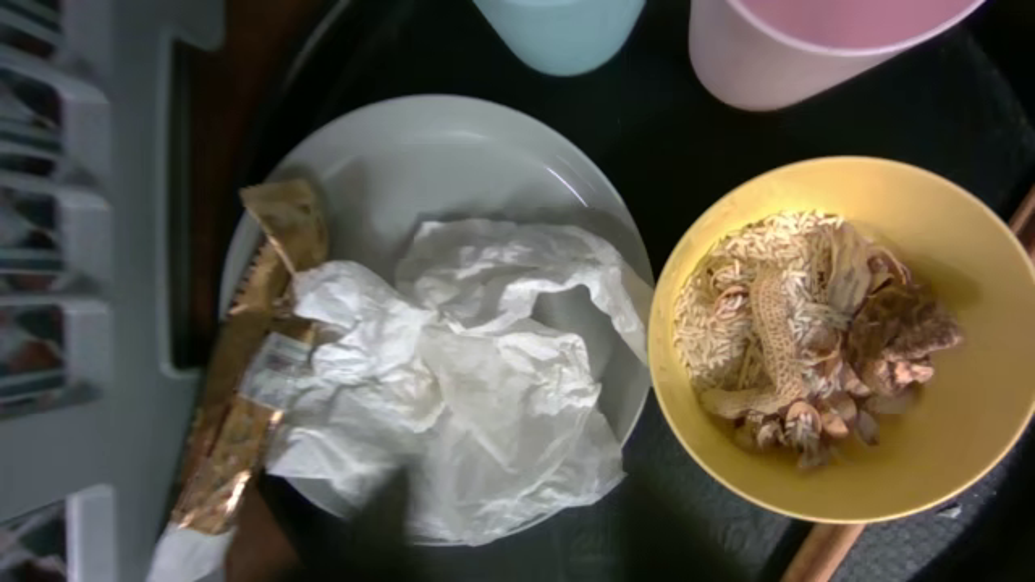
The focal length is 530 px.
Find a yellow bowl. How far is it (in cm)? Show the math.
Pixel: (908, 207)
Edges: (841, 157), (841, 521)
Span in pixels = 521 - 157 = 364 px
True span: about 11.8 cm
Depth = focal length * true span / span in pixels = 530 * 11.8 / 364 = 17.2 cm
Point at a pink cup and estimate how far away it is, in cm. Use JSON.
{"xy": [778, 49], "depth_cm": 14.1}
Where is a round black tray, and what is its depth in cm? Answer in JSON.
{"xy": [929, 112], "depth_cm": 20.1}
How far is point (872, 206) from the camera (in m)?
0.182
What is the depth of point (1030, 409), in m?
0.160
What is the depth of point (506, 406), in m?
0.202
